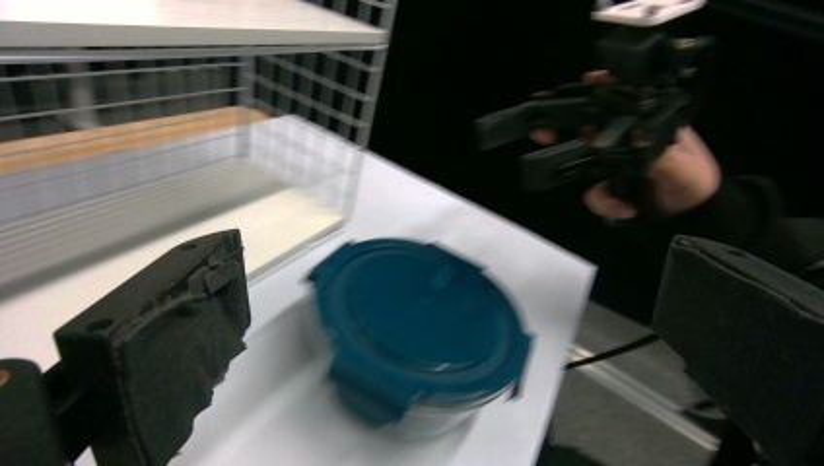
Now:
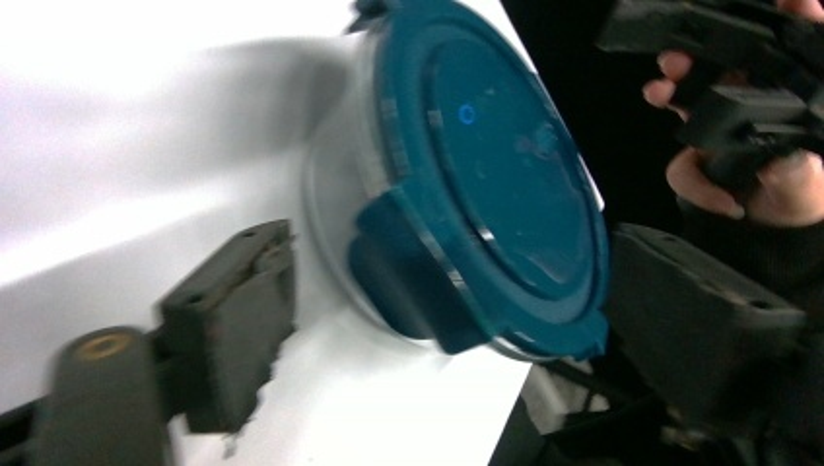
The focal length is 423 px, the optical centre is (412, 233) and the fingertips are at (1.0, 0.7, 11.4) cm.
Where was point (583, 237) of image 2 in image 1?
[492, 320]
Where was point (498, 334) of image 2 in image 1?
[417, 404]
